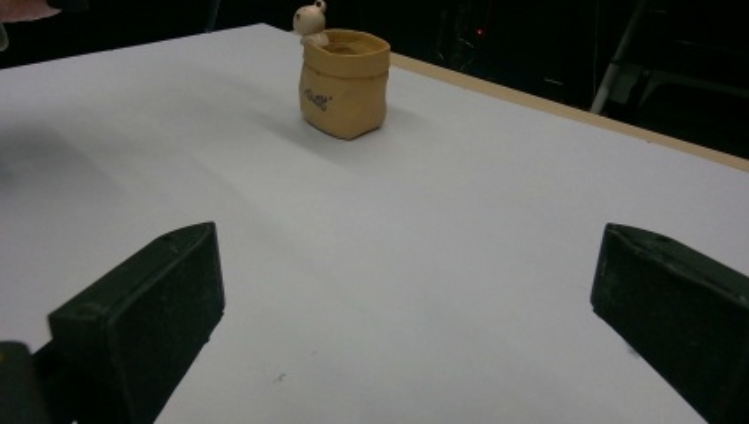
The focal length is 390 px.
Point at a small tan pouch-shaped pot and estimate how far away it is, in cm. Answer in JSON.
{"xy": [347, 66], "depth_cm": 31.1}
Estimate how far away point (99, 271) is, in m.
0.22
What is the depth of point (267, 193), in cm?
28.7
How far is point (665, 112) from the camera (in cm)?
99.5
